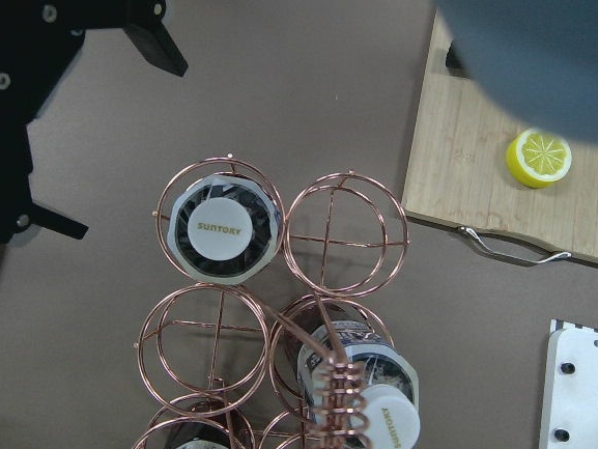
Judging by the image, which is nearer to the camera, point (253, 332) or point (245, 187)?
point (245, 187)

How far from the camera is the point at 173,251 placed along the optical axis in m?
0.258

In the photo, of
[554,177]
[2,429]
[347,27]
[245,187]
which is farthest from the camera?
[347,27]

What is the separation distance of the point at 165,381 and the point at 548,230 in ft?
1.299

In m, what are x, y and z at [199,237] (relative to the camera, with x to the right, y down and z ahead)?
(-0.050, 0.007, 0.244)

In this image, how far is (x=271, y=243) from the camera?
26.4 cm

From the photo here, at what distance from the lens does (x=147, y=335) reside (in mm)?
429

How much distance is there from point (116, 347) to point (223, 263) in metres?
0.234

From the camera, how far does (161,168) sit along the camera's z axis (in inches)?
19.03

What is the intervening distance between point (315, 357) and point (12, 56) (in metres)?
0.252

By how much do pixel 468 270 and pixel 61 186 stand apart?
1.347ft

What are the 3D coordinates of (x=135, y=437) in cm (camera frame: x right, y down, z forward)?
(-14.3, 18.6, 42.2)

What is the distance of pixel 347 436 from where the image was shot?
0.219 metres

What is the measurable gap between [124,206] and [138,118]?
0.095 metres

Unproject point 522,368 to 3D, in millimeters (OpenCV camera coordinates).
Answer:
(214, 138, 463)

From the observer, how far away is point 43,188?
1.539 ft

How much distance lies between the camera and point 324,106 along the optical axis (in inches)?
20.25

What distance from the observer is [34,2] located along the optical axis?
5.54 inches

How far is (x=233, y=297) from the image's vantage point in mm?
457

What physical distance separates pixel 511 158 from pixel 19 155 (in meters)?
0.450

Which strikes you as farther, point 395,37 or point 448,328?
point 395,37

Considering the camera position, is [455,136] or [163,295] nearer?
[163,295]

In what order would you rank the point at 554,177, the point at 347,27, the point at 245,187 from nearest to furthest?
the point at 245,187 → the point at 554,177 → the point at 347,27
